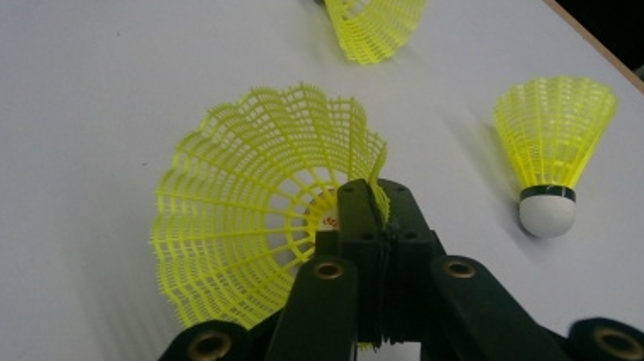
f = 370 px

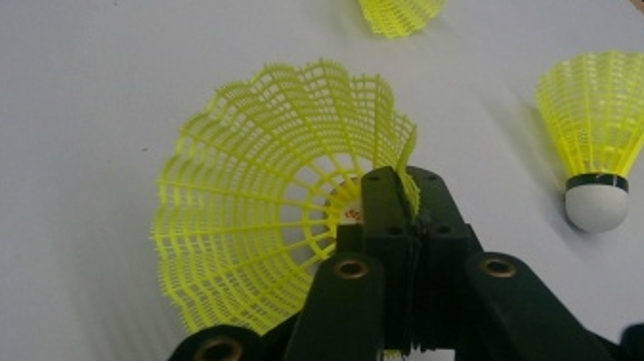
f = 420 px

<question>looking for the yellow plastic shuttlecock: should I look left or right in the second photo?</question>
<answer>right</answer>
